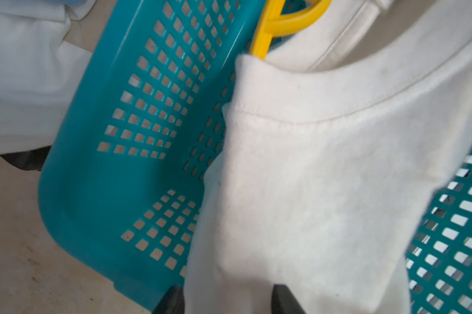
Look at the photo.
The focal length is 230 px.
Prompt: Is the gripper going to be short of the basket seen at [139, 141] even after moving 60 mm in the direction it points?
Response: Yes.

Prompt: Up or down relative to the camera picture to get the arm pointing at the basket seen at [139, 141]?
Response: up

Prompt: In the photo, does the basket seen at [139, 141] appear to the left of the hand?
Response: Yes.

